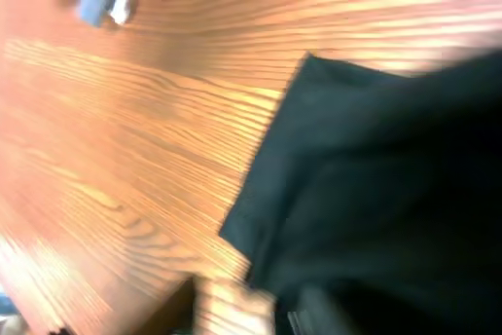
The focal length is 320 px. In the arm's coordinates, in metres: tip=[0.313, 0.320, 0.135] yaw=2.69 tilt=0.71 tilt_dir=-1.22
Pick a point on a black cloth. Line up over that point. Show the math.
Black cloth: at (398, 209)
Going straight down, the gripper lands at: (362, 233)
Offset right in the picture ≈ 0.023 m
Offset up in the picture ≈ 0.017 m
Picture right, in the arm's axes = (cos(yaw), sin(yaw)) = (cos(2.69), sin(2.69)) = (-0.900, 0.436)
Picture up, in the arm's axes = (-sin(yaw), cos(yaw)) = (-0.436, -0.900)
Move = offset right · picture right + offset up · picture up = 0.023 · (-0.900, 0.436) + 0.017 · (-0.436, -0.900) = (-0.028, -0.005) m
Target = tip + move = (0.313, 0.320) + (-0.028, -0.005) = (0.285, 0.315) m
Length of the move = √((-0.028)² + (-0.005)²) = 0.028 m
Already lined up (within 0.02 m)? 0.028 ≥ 0.02, so no
